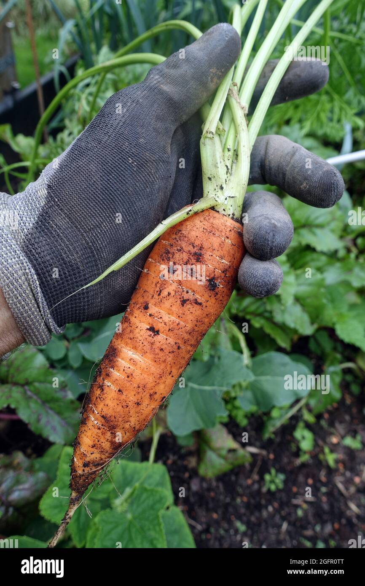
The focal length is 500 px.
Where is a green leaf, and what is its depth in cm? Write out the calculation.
Position in the image: (205, 392)
Edge pixels: (172, 431), (238, 352)
Apparent size = √((238 − 172)² + (431 − 352)²) = 103 px
Physical size ≈ 6.5 cm
Depth = focal length × physical size ÷ apparent size = 500 × 6.5 ÷ 103 = 31.6 cm
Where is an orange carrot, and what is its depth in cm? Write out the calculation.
Position in the image: (155, 338)
Edge pixels: (49, 544), (223, 216)
Apparent size = √((223 − 49)² + (544 − 216)²) = 371 px
Physical size ≈ 18.1 cm
Depth = focal length × physical size ÷ apparent size = 500 × 18.1 ÷ 371 = 24.4 cm
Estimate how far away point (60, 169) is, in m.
0.235
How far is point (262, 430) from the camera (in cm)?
37.7
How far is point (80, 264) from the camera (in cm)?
23.5
